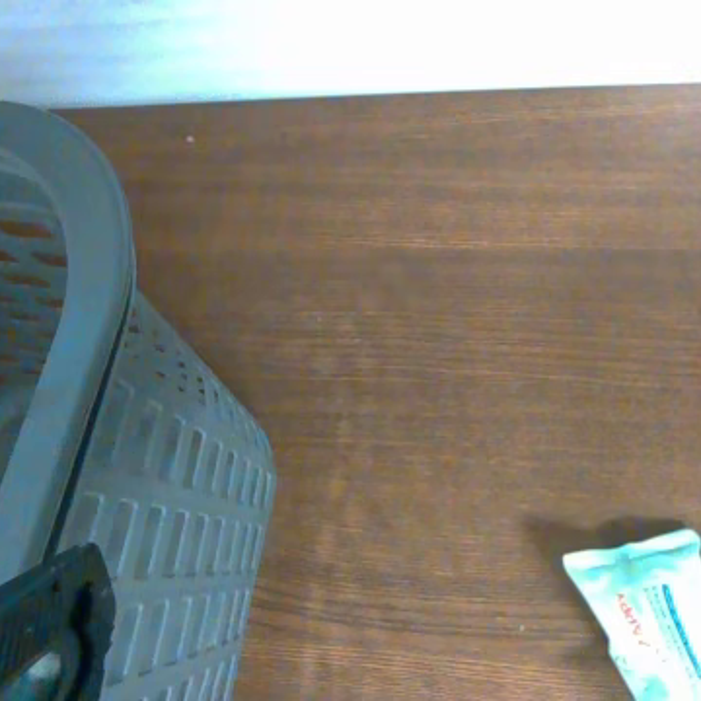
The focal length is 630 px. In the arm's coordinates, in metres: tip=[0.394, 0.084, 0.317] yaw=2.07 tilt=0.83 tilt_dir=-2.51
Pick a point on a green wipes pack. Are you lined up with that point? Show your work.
Green wipes pack: at (643, 585)
Where the gripper would land if lowered straight down: (497, 589)
Offset right in the image ≈ 0.085 m
Offset up in the image ≈ 0.003 m
Image right, in the arm's axes = (cos(yaw), sin(yaw)) = (cos(2.07), sin(2.07)) = (-0.479, 0.878)
Image up, in the arm's axes = (-sin(yaw), cos(yaw)) = (-0.878, -0.479)
Move = offset right × image right + offset up × image up = 0.085 × (-0.479, 0.878) + 0.003 × (-0.878, -0.479) = (-0.043, 0.073) m
Target = tip + move = (0.394, 0.084) + (-0.043, 0.073) = (0.351, 0.157) m
Distance to move = √((-0.043)² + 0.073²) = 0.085 m
Lined up (within 0.02 m)? 0.085 ≥ 0.02, so no
